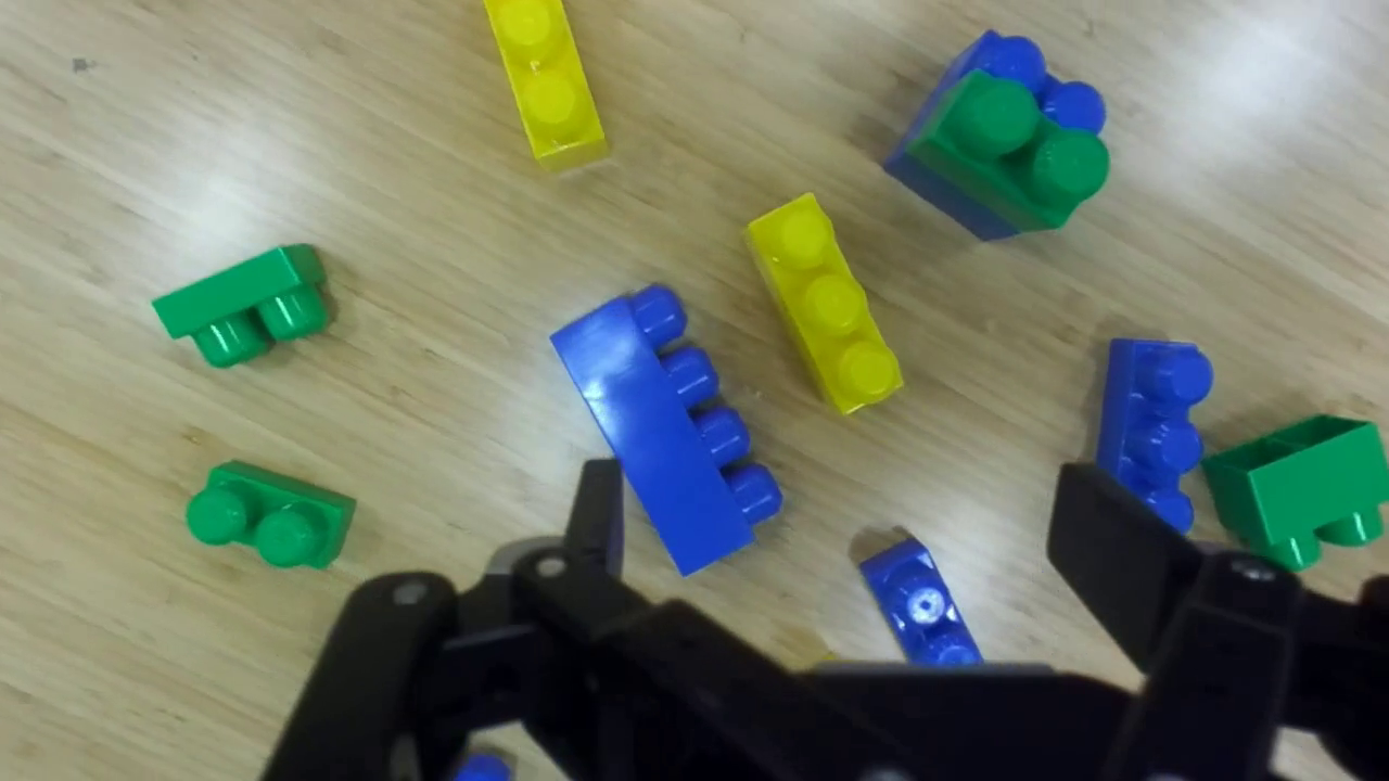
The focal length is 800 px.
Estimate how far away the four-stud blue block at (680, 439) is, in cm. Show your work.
Actual size ≈ 12.6 cm
Endpoints: (606, 303), (740, 548)
Apparent size = sqrt((740 - 606)^2 + (548 - 303)^2) = 279 px
Depth = focal length * actual size / apparent size = 800 * 12.6 / 279 = 36.1 cm
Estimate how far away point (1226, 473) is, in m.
0.383
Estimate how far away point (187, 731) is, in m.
0.395
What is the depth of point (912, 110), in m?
0.376
